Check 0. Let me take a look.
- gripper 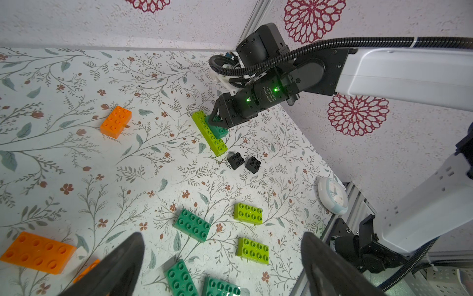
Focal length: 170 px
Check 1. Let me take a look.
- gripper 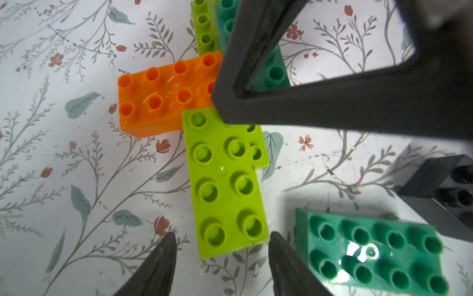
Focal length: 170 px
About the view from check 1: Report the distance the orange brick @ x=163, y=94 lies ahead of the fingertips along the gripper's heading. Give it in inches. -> 1.4
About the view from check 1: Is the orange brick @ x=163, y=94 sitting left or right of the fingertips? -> left
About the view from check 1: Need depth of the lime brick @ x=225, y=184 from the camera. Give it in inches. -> 3.1
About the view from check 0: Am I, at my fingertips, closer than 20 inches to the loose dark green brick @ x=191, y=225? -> Yes
